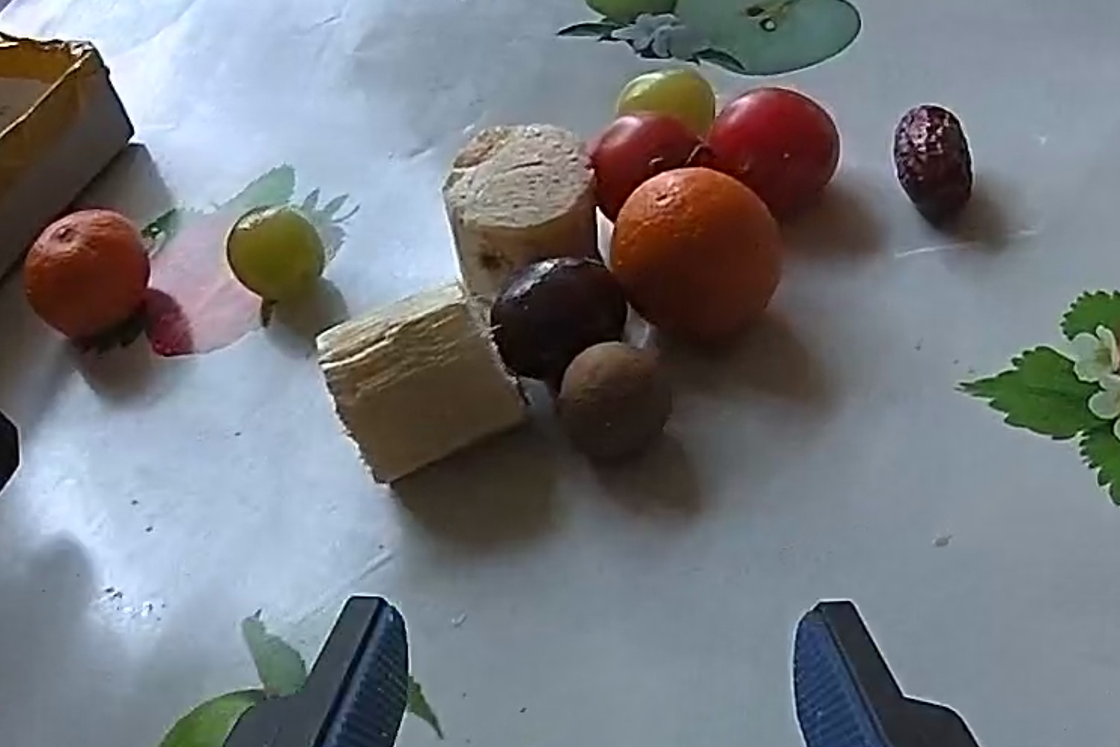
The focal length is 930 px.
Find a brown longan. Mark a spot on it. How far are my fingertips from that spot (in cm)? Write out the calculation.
Where the fingertips would meet: pixel (603, 638), depth: about 12.9 cm
Brown longan: pixel (611, 399), depth: about 16.9 cm
Forward = object depth - fingertip depth = 16.9 - 12.9 = 4.0 cm
Right of the fingertips: about 0.2 cm
Down from the fingertips: about -3.4 cm
Distance = sqrt(forward^2 + right^2 + down^2) = sqrt(4.0^2 + 0.2^2 + (-3.4)^2) = 5.3 cm
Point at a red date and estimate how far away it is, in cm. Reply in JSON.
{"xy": [932, 161], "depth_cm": 19.7}
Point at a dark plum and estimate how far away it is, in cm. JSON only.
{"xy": [554, 315], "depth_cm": 18.3}
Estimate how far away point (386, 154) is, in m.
0.26
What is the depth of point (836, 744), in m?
0.10
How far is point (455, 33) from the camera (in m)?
0.28
